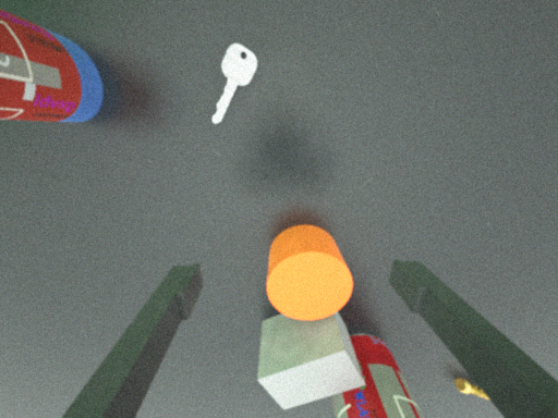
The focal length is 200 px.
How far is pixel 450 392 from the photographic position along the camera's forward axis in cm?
23.7

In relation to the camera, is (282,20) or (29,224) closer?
(282,20)

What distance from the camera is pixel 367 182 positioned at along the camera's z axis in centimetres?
14.8

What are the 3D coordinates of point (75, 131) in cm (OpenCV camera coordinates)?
(-13.6, -5.2, 13.7)

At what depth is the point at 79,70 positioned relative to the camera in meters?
0.112

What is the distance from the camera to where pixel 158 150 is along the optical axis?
141 millimetres

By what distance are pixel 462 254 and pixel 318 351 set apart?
5.57 inches

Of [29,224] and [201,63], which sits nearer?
[201,63]

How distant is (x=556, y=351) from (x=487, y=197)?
0.694 feet

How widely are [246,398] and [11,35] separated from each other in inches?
13.54

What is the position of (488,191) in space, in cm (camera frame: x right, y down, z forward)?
(15.4, -1.3, 15.0)

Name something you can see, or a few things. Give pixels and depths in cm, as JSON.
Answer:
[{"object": "block", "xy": [306, 359], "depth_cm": 14.6}, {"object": "cylinder", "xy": [307, 273], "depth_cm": 13.1}, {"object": "key", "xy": [234, 75], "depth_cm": 12.2}, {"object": "bolt", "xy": [468, 388], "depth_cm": 21.6}]

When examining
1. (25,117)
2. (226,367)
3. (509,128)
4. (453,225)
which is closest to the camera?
(25,117)

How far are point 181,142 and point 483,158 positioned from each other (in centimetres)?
20.8

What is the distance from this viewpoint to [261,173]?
14.6 centimetres

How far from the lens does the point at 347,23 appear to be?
0.116 m

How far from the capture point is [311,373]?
5.83 inches

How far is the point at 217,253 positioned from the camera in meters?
0.170
